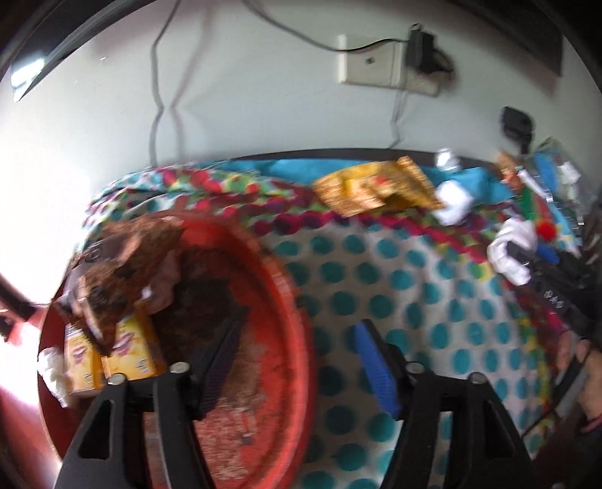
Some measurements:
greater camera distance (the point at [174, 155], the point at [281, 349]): the point at [174, 155]
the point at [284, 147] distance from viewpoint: 36 cm
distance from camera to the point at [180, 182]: 29 cm
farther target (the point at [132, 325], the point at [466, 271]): the point at [466, 271]
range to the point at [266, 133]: 33 cm
